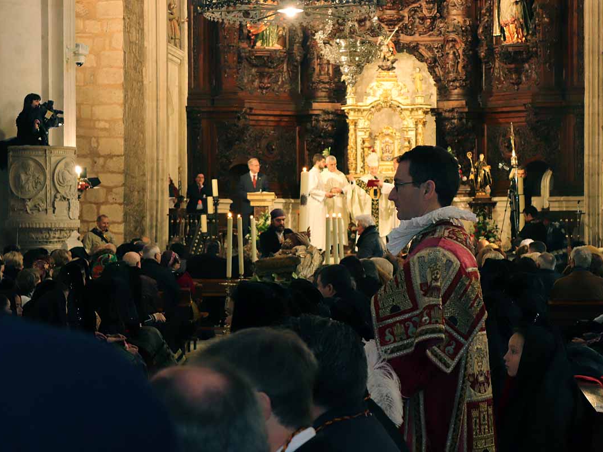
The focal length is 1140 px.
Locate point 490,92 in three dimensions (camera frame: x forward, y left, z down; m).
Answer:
(27.14, -4.50, -3.16)

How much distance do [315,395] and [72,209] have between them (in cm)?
1178

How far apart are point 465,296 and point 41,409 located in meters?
3.02

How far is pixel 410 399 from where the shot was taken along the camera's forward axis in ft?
11.7

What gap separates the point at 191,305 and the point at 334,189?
10651 mm

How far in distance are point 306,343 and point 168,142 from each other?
22.7m

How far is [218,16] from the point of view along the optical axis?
1478 cm

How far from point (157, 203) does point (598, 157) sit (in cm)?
900

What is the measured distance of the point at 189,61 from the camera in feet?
88.8

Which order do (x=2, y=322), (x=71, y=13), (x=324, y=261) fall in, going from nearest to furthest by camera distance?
(x=2, y=322), (x=324, y=261), (x=71, y=13)

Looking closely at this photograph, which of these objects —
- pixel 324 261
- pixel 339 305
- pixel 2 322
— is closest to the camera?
pixel 2 322

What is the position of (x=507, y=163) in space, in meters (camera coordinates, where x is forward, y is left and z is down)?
(26.53, -4.78, -1.45)

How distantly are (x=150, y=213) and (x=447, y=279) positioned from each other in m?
18.4

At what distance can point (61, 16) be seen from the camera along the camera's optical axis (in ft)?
48.3

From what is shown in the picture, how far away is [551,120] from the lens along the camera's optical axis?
2640 cm

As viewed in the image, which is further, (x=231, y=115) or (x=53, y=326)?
(x=231, y=115)

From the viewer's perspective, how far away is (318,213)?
71.7ft

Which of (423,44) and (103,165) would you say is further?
(423,44)

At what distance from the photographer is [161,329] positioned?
8.69 meters

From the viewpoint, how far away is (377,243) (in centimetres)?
1274

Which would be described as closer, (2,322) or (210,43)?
(2,322)

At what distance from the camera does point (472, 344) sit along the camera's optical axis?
11.8 feet

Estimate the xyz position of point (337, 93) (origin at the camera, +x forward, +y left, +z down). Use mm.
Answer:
(27856, -881, -3230)
